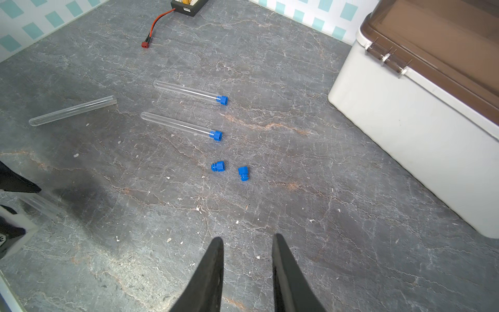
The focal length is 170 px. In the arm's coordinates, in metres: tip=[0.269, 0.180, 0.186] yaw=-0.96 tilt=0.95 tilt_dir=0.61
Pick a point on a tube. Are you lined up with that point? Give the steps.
Tube: at (179, 125)
Going straight down, the gripper lands at: (244, 251)
Error right in the picture ≈ -0.128 m
Error up in the picture ≈ 0.197 m
Picture right, in the arm's axes = (cos(yaw), sin(yaw)) = (cos(-0.96), sin(-0.96)) = (0.574, -0.819)
Picture up, in the arm's axes = (-sin(yaw), cos(yaw)) = (0.819, 0.574)
Move = error right × picture right + error up × picture up = -0.128 × (0.574, -0.819) + 0.197 × (0.819, 0.574) = (0.088, 0.218) m
Goal = tip + move = (0.269, 0.180) + (0.088, 0.218) = (0.357, 0.398) m
Length of the move = √(0.088² + 0.218²) = 0.235 m
Lined up (within 0.02 m)? 0.235 ≥ 0.02, so no
